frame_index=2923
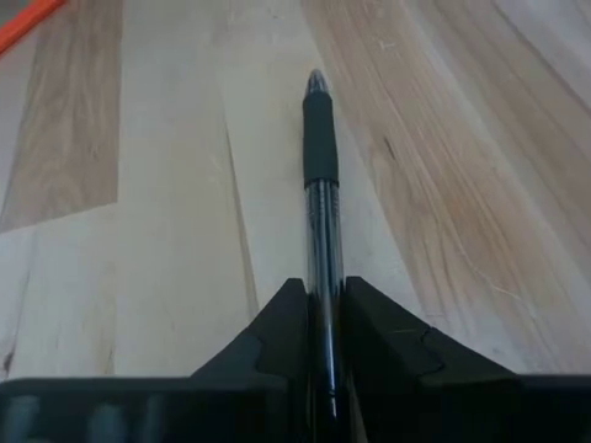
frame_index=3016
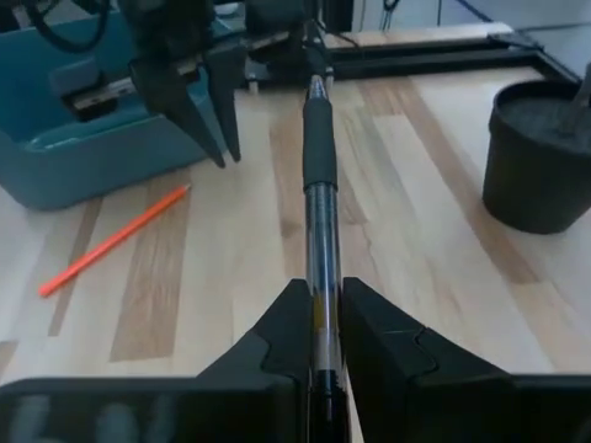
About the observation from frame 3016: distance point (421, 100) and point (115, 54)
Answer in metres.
0.395 metres.
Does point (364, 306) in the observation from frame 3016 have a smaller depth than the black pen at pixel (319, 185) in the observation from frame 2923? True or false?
True.
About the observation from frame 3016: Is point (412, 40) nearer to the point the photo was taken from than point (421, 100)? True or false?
False.
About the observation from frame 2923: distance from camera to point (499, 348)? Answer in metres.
0.095 metres.
